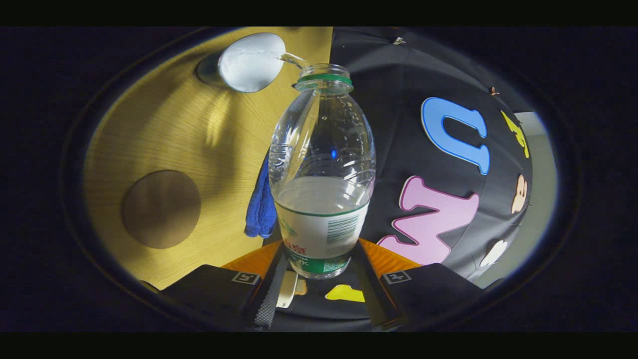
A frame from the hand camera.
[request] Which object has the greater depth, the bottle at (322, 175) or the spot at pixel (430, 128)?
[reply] spot at pixel (430, 128)
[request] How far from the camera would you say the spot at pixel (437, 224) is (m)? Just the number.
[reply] 0.454
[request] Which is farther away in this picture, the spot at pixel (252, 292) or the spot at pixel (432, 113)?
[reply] spot at pixel (432, 113)
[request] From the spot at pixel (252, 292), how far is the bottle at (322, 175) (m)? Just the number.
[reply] 0.080
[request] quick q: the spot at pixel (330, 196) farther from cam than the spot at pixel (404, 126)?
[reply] Nope.
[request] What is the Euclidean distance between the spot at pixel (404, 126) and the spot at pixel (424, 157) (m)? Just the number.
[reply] 0.165
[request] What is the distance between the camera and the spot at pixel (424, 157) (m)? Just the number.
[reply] 0.549
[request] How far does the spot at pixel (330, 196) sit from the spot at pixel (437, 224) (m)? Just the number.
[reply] 0.573
